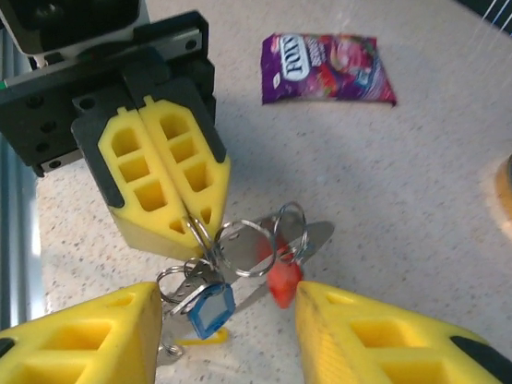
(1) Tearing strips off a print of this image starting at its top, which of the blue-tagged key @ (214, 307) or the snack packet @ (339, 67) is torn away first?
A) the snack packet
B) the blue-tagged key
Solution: A) the snack packet
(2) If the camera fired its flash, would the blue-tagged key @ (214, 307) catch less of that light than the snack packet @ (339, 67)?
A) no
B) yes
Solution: A) no
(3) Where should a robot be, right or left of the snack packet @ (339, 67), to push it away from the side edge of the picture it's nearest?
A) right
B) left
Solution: A) right
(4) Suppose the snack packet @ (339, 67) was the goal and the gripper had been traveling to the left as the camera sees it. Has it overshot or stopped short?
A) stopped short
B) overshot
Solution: B) overshot
